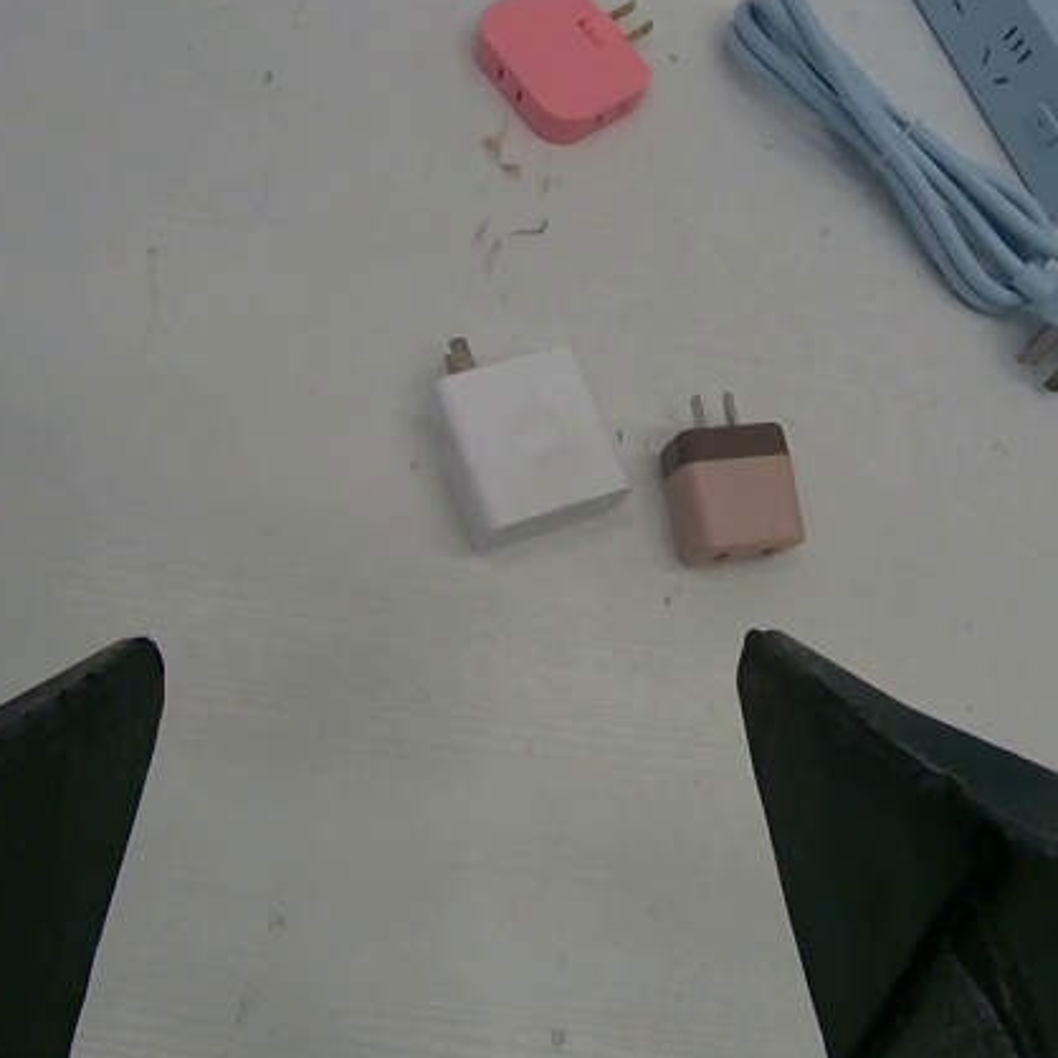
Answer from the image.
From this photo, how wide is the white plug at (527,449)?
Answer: 2.1 in
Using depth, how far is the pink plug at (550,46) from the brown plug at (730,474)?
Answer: 7.7 in
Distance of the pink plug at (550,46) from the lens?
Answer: 15.8 in
